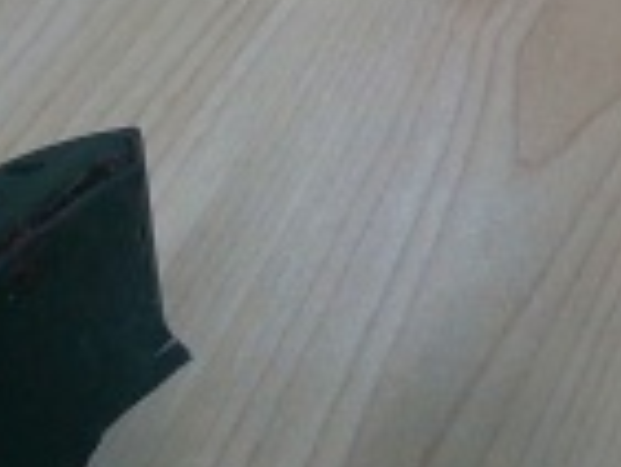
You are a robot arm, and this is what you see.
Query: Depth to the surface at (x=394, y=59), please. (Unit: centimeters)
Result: 15.8 centimeters from the camera.
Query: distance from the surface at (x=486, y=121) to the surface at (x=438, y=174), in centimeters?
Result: Roughly 1.2 centimeters.
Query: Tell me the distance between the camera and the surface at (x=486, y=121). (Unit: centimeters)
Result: That's 14.7 centimeters.
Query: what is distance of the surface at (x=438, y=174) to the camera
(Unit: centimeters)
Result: 14.4 centimeters or so.
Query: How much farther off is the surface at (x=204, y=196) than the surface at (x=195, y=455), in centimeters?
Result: The surface at (x=204, y=196) sits 2.2 centimeters further back.
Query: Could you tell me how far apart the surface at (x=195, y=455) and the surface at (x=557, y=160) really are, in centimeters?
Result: It's about 6.4 centimeters.
